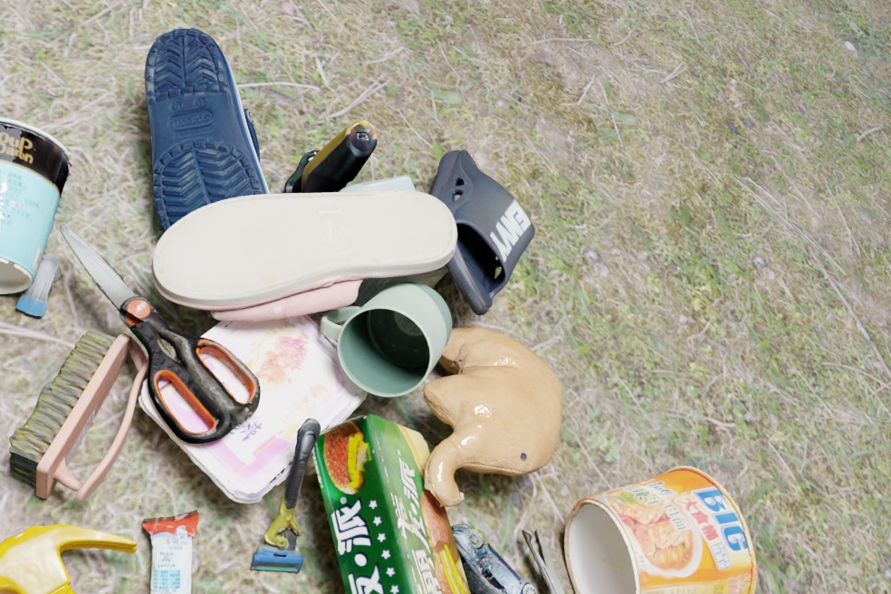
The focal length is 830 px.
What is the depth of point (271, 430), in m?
0.697
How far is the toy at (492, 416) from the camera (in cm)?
77.3
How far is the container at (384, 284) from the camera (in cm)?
84.8
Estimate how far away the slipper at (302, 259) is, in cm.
74.1
